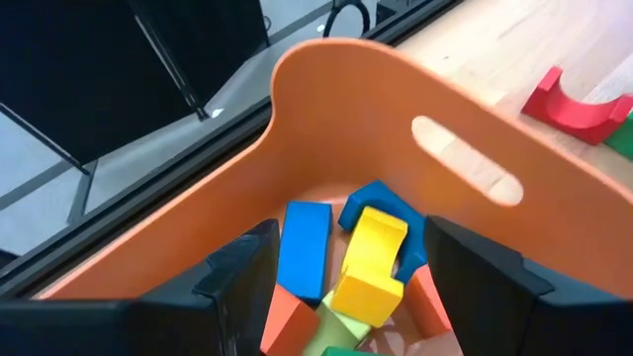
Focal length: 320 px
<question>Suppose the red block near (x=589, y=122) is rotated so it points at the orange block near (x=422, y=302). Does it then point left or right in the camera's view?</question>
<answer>left</answer>
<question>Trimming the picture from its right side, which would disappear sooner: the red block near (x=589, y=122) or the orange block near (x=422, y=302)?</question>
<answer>the red block</answer>
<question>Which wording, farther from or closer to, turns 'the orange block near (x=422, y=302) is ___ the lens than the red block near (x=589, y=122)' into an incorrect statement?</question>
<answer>farther from</answer>
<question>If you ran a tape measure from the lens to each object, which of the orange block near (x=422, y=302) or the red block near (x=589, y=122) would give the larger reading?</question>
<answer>the red block</answer>
